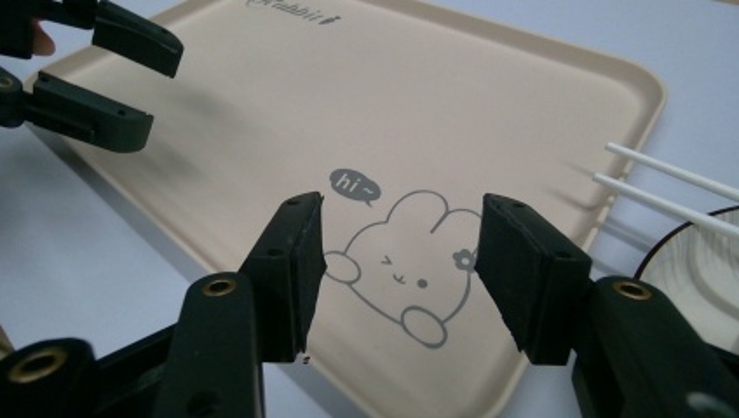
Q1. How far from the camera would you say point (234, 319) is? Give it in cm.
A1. 6.2 cm

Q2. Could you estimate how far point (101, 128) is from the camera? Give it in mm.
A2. 165 mm

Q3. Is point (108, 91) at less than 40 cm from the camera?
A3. Yep

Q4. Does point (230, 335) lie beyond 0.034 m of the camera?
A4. Yep

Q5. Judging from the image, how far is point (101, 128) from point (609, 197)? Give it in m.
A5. 0.237 m

